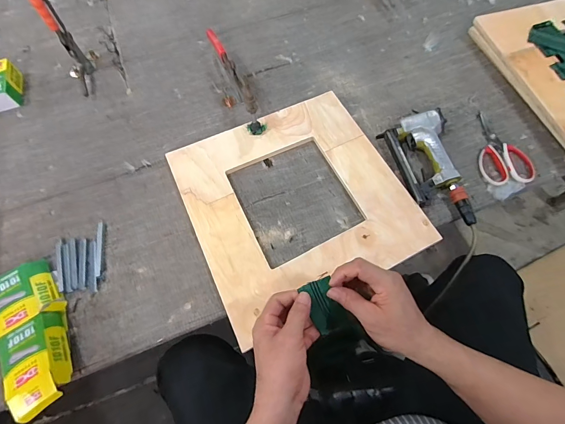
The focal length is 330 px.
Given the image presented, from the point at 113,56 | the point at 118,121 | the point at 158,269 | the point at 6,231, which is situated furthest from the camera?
the point at 113,56

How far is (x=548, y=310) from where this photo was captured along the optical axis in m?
0.990

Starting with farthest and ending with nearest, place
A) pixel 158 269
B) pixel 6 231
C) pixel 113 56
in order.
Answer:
pixel 113 56 > pixel 6 231 > pixel 158 269

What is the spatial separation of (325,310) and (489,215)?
95.3 centimetres

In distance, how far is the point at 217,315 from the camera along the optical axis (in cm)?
58.4

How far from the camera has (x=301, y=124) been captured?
731mm

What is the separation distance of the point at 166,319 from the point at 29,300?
0.788 ft

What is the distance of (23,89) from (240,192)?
0.648 m

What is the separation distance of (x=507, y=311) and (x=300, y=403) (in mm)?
399

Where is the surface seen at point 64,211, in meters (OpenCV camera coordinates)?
(-0.447, 0.000, 0.703)

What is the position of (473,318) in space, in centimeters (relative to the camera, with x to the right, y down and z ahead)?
(32.8, 18.3, 54.8)

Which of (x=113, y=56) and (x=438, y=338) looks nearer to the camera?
(x=438, y=338)

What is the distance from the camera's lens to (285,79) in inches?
31.91

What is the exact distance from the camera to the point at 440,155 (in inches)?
25.59

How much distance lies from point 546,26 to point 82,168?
1.107 meters

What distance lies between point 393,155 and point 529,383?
0.445 m

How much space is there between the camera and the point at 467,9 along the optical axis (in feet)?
2.857

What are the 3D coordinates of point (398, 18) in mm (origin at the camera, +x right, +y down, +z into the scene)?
(314, -521, 875)

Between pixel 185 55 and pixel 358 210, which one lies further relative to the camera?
pixel 185 55

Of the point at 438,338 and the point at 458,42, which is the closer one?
the point at 438,338

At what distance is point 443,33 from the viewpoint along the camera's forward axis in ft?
2.741

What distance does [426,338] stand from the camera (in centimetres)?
38.1

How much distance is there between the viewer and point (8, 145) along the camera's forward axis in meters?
0.788
